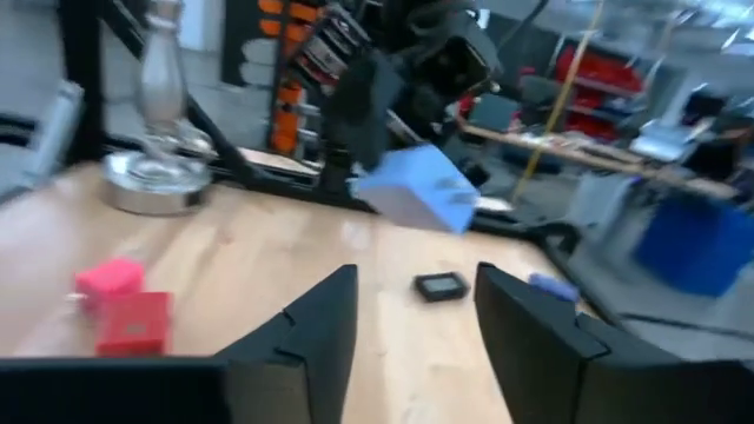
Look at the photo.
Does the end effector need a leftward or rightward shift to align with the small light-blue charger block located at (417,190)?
right
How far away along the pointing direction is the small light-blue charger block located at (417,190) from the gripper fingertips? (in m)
0.099 m
